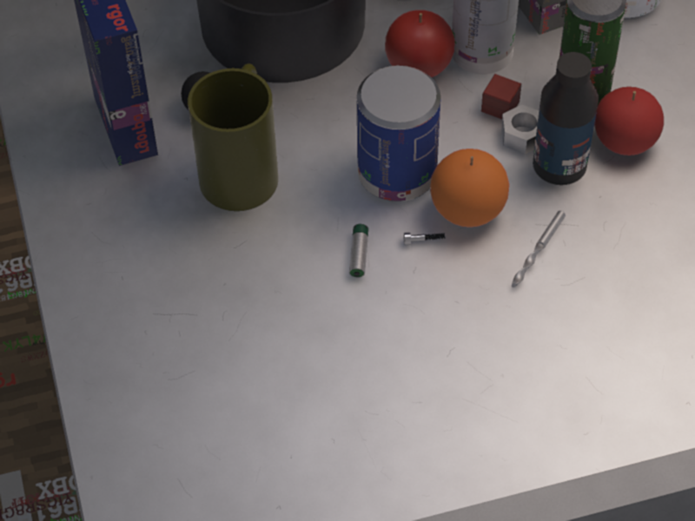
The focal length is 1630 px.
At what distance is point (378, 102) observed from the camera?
1.420m

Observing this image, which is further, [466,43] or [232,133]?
[466,43]

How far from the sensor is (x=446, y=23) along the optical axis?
1.558m

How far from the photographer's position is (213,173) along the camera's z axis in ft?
4.771

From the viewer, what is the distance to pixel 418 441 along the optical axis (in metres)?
1.347

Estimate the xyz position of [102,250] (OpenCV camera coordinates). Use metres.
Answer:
(-0.220, -0.009, 1.467)

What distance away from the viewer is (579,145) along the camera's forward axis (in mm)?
1462

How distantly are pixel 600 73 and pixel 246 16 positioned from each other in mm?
333

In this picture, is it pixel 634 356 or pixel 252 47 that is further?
pixel 252 47

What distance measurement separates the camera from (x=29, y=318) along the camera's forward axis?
2.280 metres

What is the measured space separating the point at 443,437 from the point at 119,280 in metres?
0.325

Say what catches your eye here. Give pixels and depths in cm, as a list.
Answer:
- can (397, 132): 141.2 cm
- bolt (421, 237): 146.1 cm

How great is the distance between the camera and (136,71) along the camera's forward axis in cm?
143.4

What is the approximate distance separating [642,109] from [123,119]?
471mm

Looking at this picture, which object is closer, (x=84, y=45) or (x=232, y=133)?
(x=232, y=133)

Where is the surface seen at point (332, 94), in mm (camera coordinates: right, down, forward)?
(-15, -161, 1574)

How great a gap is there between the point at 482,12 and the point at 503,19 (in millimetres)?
24

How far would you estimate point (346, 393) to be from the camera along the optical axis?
1375 mm
